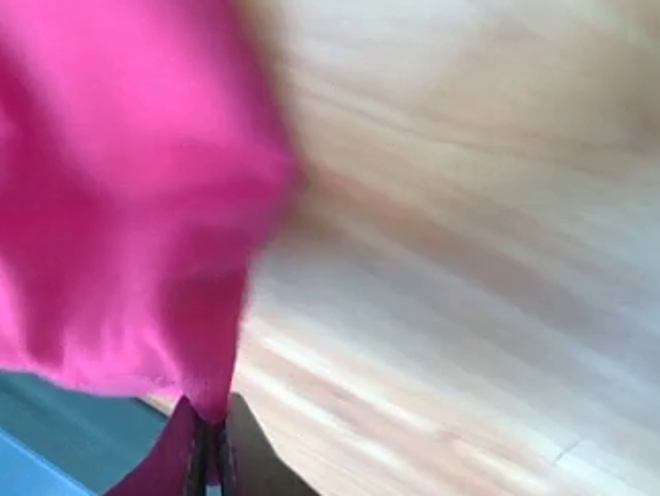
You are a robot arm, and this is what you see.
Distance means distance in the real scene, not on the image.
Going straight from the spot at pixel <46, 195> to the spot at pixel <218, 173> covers 4.1 centimetres.
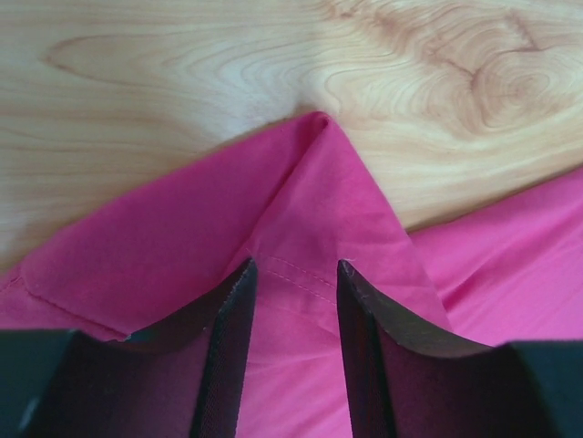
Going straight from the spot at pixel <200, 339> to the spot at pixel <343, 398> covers 19.5 centimetres.
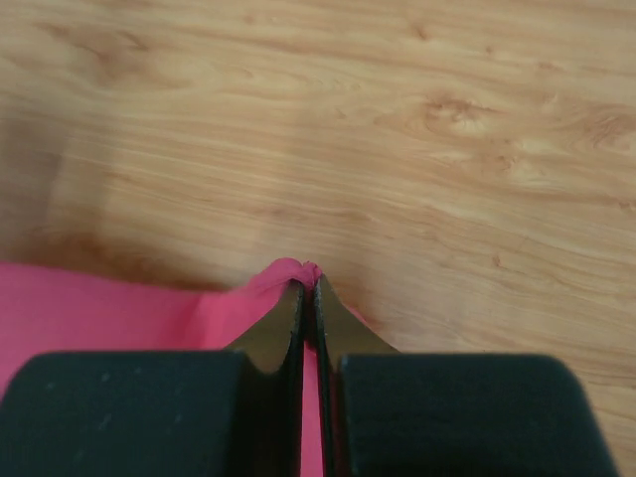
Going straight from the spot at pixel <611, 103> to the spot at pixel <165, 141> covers 36.2 centimetres.
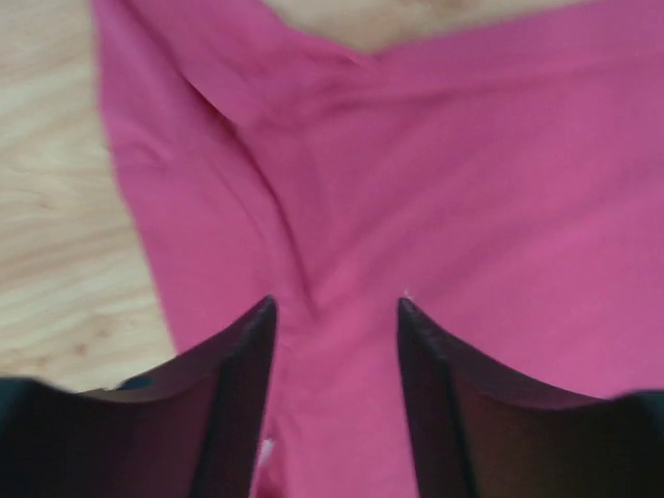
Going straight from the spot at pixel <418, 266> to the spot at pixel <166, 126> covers 16.6 centimetres.
